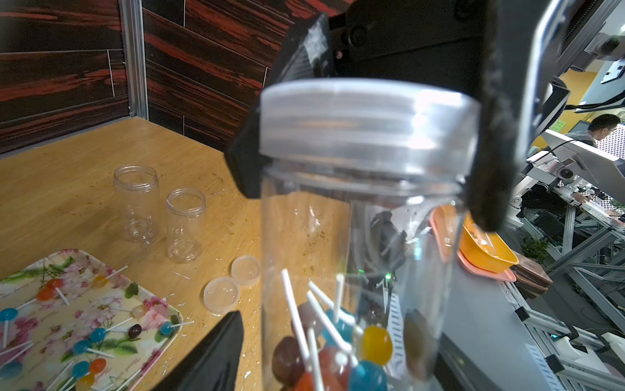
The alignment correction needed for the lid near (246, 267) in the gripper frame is 141 millimetres to the left and 212 millimetres down.
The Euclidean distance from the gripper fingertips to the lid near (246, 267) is 359 millimetres.
